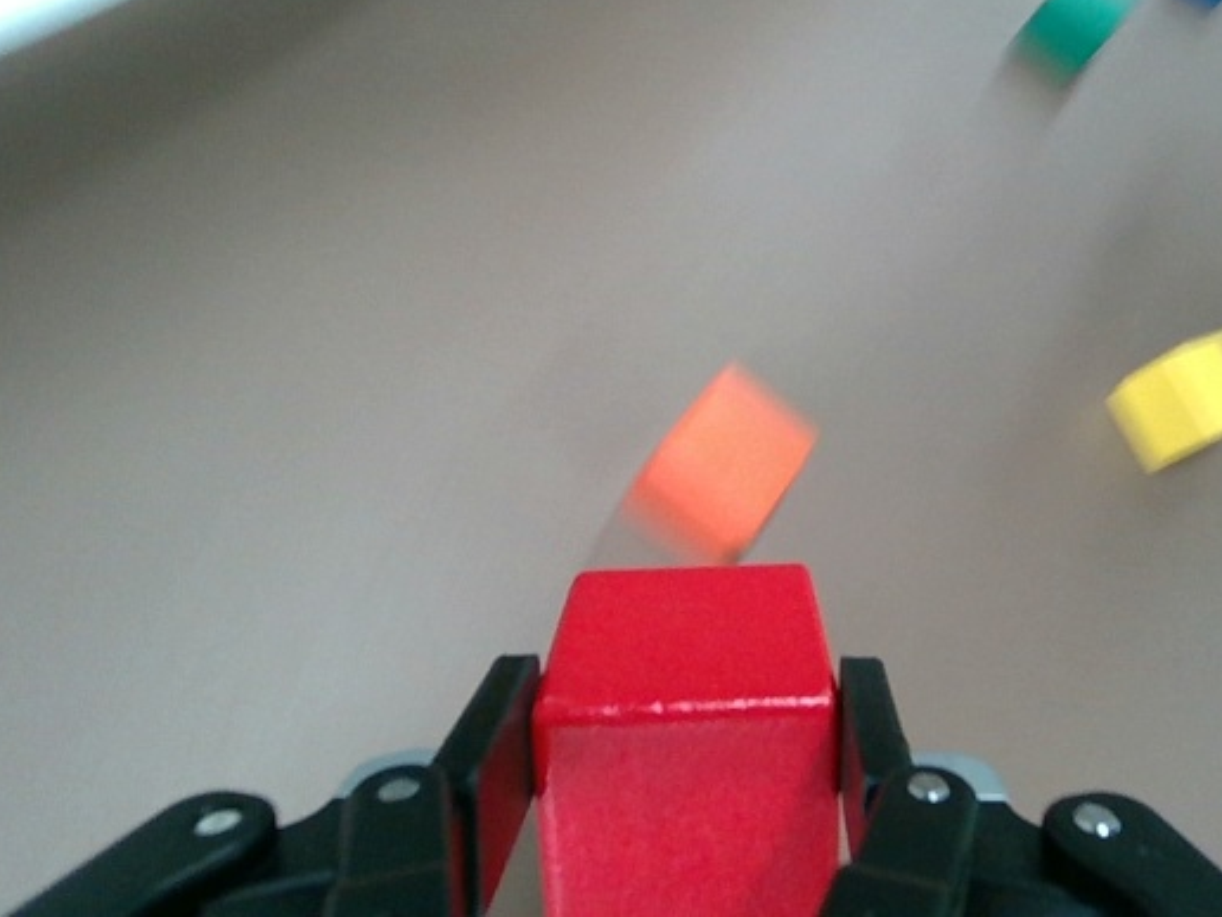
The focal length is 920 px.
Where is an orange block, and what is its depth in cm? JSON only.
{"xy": [725, 460], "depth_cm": 36.5}
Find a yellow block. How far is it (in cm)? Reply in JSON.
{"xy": [1190, 399], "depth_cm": 47.5}
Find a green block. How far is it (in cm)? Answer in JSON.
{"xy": [1073, 13], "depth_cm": 61.7}
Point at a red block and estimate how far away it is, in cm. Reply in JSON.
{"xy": [687, 740], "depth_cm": 14.3}
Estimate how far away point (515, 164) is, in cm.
44.4
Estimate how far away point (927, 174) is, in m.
0.549
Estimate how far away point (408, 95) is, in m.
0.440
